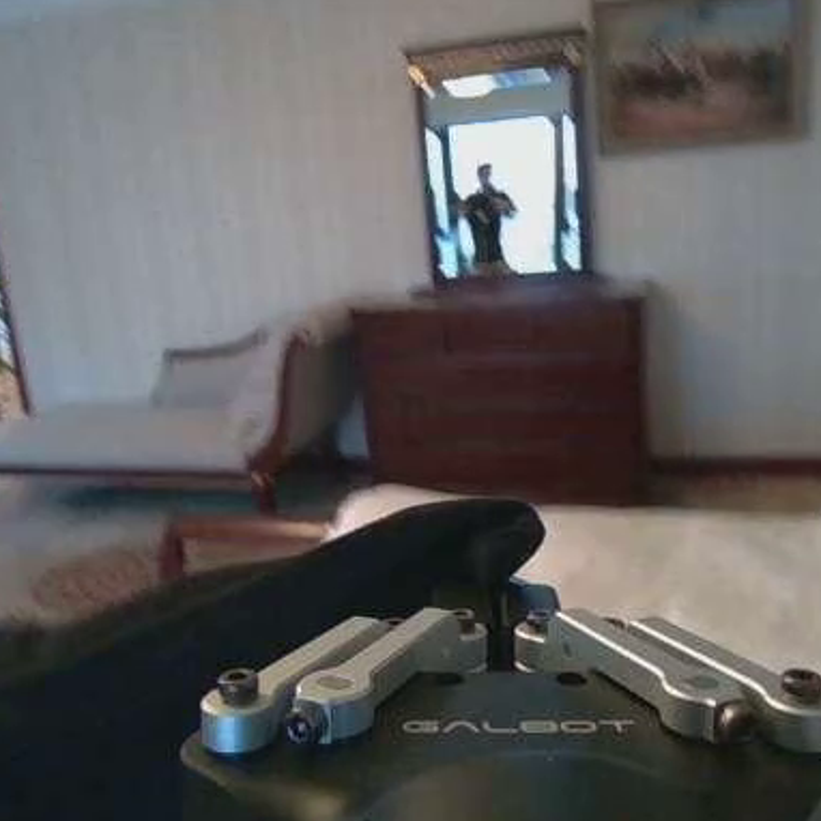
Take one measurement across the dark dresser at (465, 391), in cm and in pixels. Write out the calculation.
Actual span ≈ 110.9 cm
Opposite edges: (364, 391), (643, 391)
Apparent span = 643 - 364 = 279 px
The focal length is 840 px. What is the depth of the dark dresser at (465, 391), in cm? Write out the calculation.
Distance from the camera = focal length × actual span / apparent span = 840 × 110.9 / 279 = 333.9 cm
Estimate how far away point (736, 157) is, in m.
3.291
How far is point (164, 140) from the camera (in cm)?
389.2
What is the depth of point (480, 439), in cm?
336.1
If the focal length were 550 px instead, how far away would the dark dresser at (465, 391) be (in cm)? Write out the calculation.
Distance from the camera = focal length × actual span / apparent span = 550 × 110.9 / 279 = 218.6 cm
